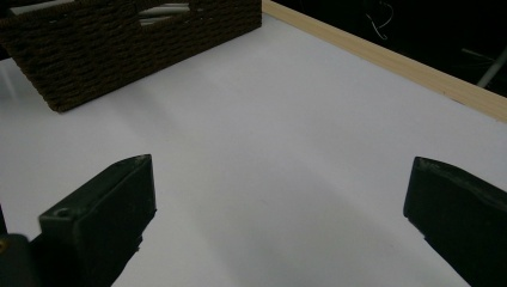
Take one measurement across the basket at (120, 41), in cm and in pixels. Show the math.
True size ~ 37.5 cm
Edge pixels: (19, 67), (261, 11)
Apparent size = sqrt((261 - 19)**2 + (67 - 11)**2) = 248 px
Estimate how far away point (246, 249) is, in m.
0.23
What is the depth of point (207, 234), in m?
0.24
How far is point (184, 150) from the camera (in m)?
0.31
